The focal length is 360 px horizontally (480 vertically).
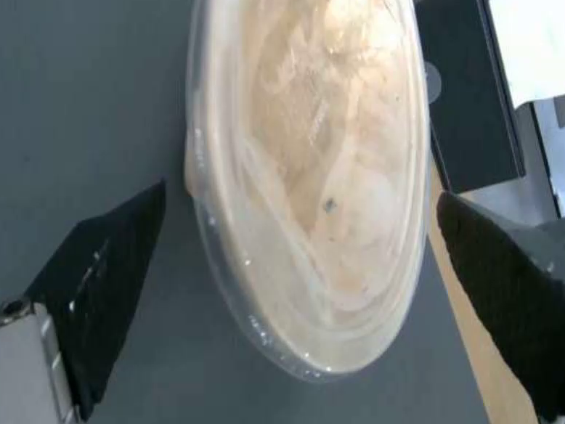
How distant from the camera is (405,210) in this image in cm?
18.9

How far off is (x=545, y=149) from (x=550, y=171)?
132 mm

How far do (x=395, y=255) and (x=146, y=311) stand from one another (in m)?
0.12

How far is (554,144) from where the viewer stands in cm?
217.5

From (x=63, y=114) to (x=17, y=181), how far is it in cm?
2.5

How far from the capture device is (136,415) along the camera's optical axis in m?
0.13

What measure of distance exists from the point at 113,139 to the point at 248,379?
0.342ft

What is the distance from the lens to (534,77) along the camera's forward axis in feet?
1.45

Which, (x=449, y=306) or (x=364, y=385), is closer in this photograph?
(x=364, y=385)

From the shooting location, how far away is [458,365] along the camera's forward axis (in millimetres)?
399

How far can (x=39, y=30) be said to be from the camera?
0.12 metres

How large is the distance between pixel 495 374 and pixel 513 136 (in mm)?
265

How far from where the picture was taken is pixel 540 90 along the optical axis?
44.8 cm

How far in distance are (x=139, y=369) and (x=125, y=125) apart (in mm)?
74

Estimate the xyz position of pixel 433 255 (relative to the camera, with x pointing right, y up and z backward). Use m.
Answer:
(0.166, -0.036, -0.393)

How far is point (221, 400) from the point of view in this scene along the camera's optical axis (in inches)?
6.34

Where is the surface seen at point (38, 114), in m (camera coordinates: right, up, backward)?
(-0.086, 0.026, -0.121)

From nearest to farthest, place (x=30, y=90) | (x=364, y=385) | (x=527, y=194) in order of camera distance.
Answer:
1. (x=30, y=90)
2. (x=364, y=385)
3. (x=527, y=194)

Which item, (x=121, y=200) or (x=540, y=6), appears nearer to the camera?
(x=121, y=200)

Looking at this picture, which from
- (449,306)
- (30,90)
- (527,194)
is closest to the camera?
(30,90)

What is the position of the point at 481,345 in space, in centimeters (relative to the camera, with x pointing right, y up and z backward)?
(26.9, -13.6, -48.3)

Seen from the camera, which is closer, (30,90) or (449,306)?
(30,90)

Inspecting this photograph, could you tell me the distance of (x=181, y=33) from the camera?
0.569 ft
